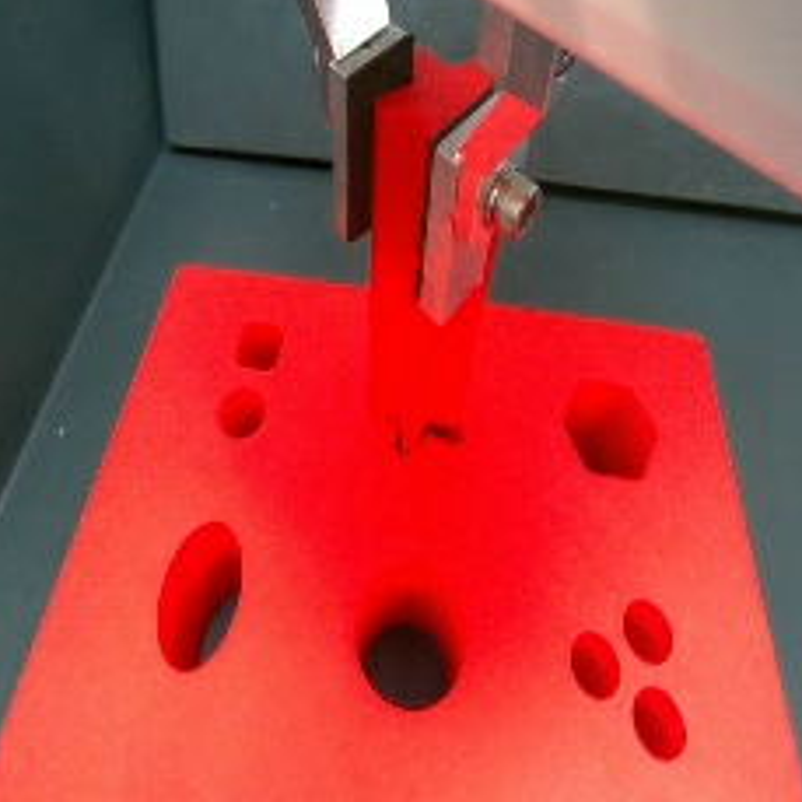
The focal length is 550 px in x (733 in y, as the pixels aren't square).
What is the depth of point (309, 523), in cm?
18.8
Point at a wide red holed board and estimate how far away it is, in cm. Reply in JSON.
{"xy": [579, 565], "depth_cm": 18.0}
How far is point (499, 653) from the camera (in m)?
0.167
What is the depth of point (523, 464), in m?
0.198
